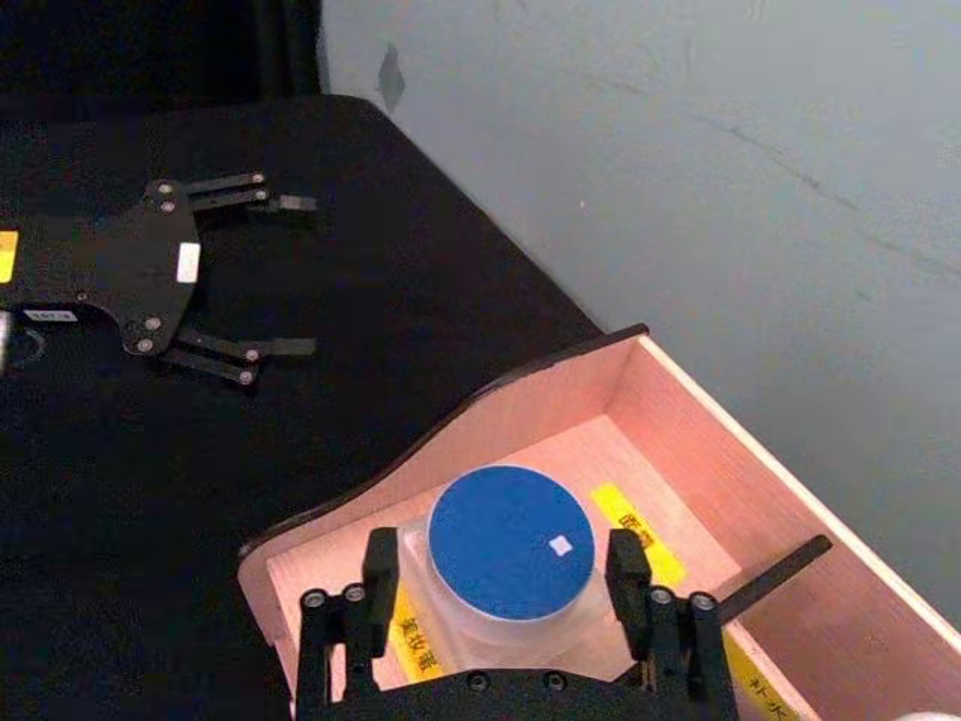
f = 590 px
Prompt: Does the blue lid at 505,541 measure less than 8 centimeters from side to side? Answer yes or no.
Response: yes

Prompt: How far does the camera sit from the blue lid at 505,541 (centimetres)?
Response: 18 centimeters

